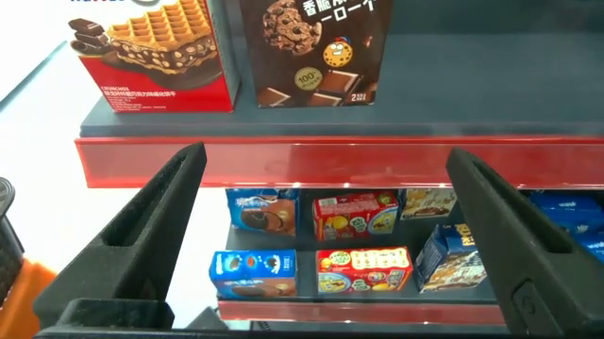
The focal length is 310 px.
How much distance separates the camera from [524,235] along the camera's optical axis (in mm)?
83

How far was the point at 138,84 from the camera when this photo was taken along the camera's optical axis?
219 mm

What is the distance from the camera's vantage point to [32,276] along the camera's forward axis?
300 millimetres

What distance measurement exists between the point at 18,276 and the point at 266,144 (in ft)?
0.922

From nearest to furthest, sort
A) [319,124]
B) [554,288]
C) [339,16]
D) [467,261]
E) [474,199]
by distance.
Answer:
[554,288] → [474,199] → [339,16] → [319,124] → [467,261]

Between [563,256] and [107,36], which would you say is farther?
[107,36]

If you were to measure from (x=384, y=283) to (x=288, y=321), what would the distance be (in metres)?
0.188

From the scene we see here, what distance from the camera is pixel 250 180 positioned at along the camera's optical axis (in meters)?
0.238

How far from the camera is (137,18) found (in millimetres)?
183

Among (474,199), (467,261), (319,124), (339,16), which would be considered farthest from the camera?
(467,261)

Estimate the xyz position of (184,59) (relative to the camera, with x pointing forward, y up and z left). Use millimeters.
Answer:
(204, 76, 77)

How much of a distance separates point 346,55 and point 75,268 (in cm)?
18.7

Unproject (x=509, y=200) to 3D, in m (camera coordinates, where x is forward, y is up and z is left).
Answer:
(0.096, -0.008, -0.065)

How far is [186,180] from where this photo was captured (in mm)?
108

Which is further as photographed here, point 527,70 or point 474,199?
point 527,70

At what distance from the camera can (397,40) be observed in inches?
11.70

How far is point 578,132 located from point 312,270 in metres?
0.425

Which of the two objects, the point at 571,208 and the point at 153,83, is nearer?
the point at 153,83

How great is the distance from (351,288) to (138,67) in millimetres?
449

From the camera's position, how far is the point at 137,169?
23.5 centimetres

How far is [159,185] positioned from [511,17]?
37.9 centimetres

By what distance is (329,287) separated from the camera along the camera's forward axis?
50.9 cm

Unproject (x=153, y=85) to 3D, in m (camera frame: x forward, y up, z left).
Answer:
(0.219, 0.063, 0.105)
